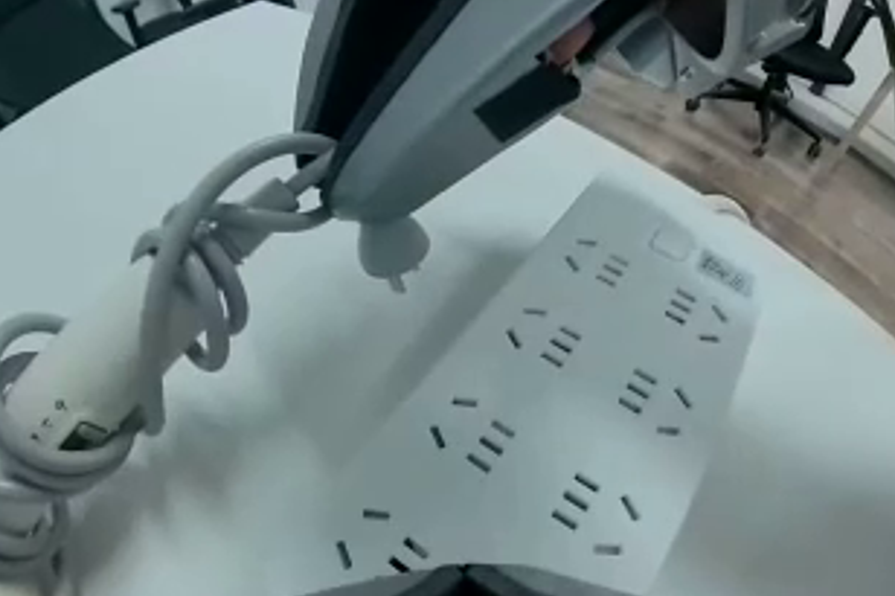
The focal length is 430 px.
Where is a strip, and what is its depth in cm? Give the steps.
Location: (585, 396)
Edge pixels: (452, 346), (676, 540)
Size in the image = √((676 − 452)² + (540 − 346)²) = 296 px
Real size ≈ 9.0 cm
Distance = focal length × real size / size in the image = 430 × 9.0 / 296 = 13.1 cm
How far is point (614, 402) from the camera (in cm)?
13.2
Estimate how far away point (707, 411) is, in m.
0.132
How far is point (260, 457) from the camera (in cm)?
15.8
